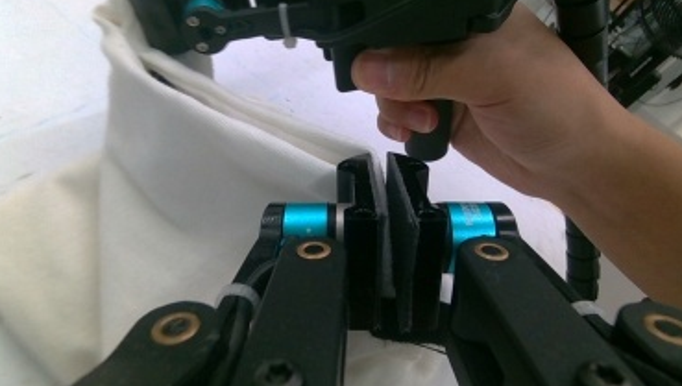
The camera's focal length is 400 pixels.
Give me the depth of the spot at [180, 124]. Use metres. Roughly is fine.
That's 0.15 metres.
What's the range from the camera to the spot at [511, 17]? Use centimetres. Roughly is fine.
14 centimetres, roughly.
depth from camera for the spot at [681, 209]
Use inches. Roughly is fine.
I'd estimate 6 inches.
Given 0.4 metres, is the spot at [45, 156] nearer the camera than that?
Yes
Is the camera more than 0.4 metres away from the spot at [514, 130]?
No
